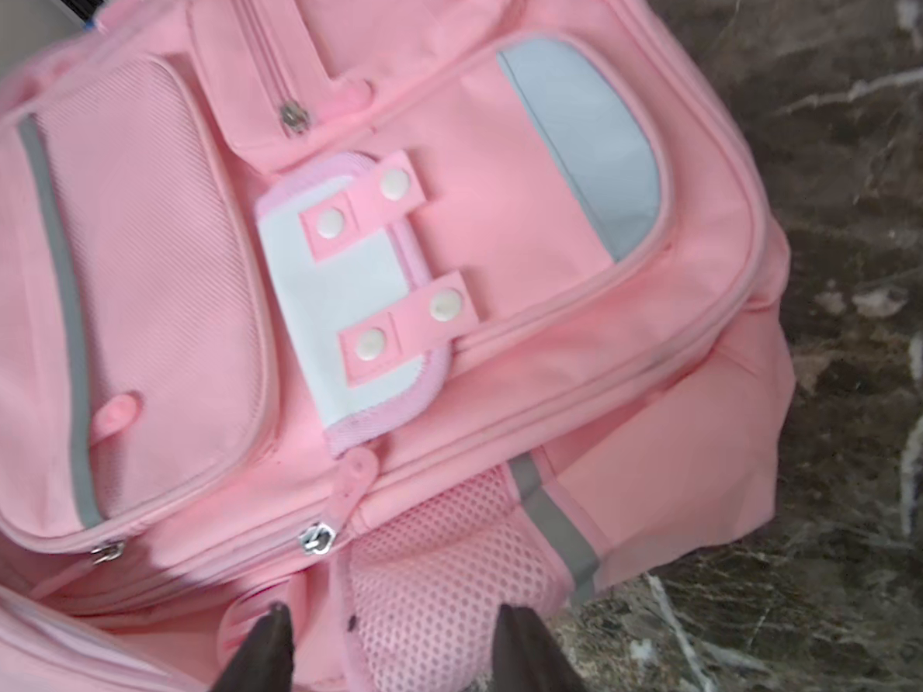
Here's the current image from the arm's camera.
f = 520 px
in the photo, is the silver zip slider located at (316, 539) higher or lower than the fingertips higher
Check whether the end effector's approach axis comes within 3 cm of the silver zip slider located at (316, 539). nope
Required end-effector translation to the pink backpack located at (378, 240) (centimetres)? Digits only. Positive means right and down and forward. (-0.8, -2.7, +14.3)
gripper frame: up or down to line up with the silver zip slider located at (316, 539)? down
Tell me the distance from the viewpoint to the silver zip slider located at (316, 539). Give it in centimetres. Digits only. 19.1
